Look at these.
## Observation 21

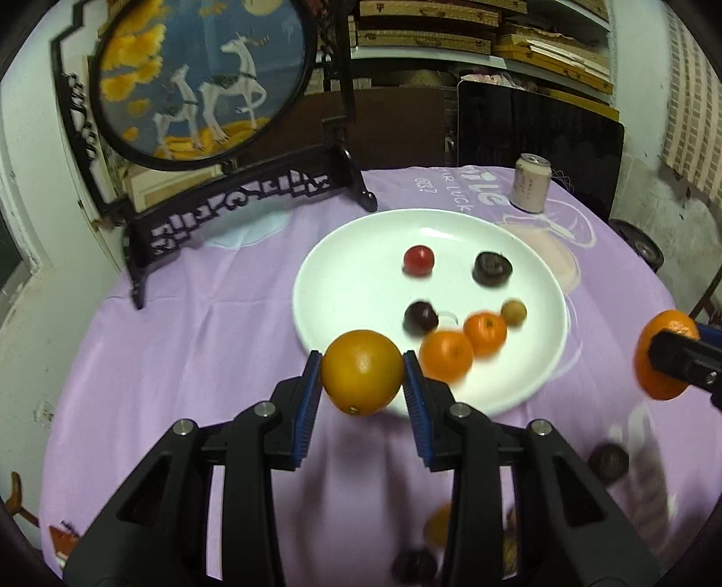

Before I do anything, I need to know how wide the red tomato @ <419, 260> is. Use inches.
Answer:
The width across the red tomato @ <419, 260> works out to 1.2 in.
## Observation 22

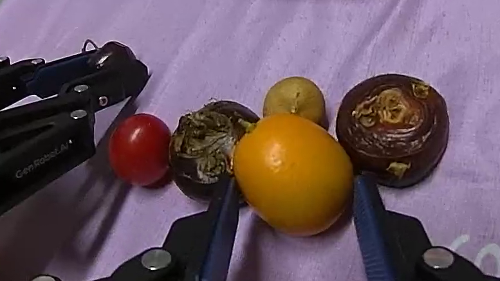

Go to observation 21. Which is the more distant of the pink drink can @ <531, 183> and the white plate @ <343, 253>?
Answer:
Depth comparison of the pink drink can @ <531, 183> and the white plate @ <343, 253>: the farther is the pink drink can.
